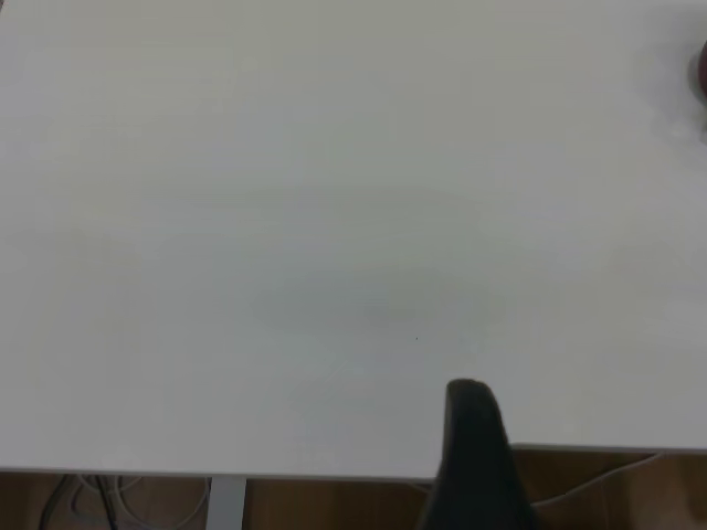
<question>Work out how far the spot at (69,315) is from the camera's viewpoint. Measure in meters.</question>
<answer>0.494</answer>
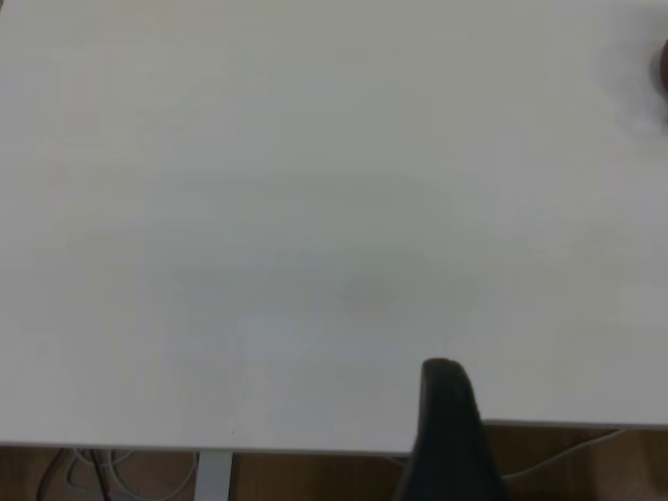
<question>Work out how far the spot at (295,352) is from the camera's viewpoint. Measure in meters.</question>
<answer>0.476</answer>
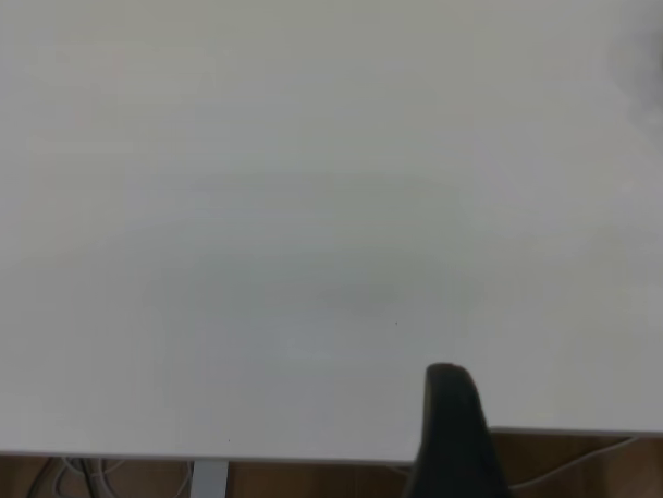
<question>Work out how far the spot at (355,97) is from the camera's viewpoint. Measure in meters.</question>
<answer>0.571</answer>
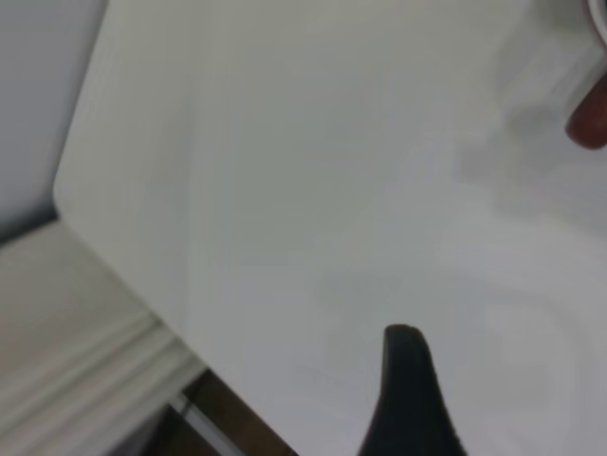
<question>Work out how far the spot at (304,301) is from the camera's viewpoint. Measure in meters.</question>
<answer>0.415</answer>
